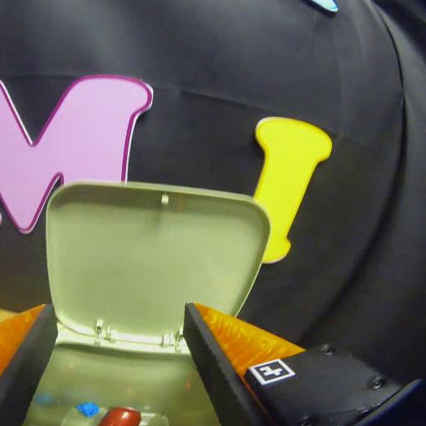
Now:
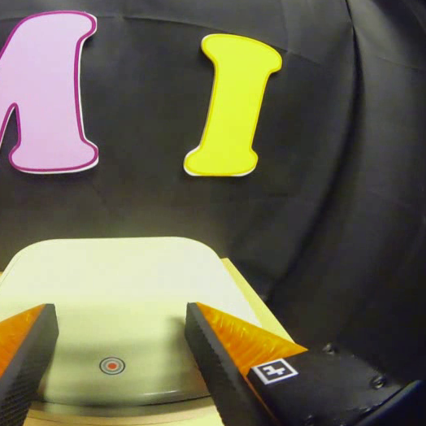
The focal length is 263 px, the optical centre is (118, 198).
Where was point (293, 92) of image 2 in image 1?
[336, 177]
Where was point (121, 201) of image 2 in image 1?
hidden
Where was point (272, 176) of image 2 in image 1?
[300, 260]
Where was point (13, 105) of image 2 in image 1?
[58, 174]
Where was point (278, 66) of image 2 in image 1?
[327, 153]
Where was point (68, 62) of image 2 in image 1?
[119, 139]
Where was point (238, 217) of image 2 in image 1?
[260, 297]
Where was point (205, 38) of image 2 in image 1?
[260, 123]
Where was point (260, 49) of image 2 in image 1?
[312, 135]
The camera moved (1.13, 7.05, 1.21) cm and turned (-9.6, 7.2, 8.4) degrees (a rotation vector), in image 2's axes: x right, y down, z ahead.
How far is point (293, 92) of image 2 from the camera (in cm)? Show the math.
Same point in image 1: (336, 177)
Lens distortion: too large to triangulate
Estimated depth ≈ 38.5 cm
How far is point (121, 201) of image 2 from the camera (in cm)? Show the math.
Same point in image 1: hidden, so can't triangulate
Estimated depth ≈ 47.4 cm
